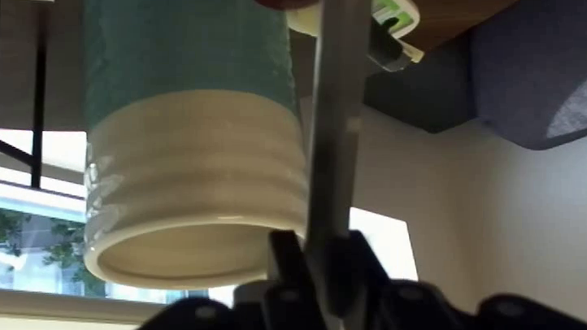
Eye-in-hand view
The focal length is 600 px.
Of the long handle @ 342,58 and the spot at pixel 539,17, the more distant from the viewpoint is the spot at pixel 539,17.
The z-distance from the camera to the spot at pixel 24,112 is 0.49 meters.
The estimated depth of the spot at pixel 540,71 from the camera is 1.33 meters.
Going straight from the spot at pixel 539,17 to the spot at pixel 363,215 covers 0.54 meters.
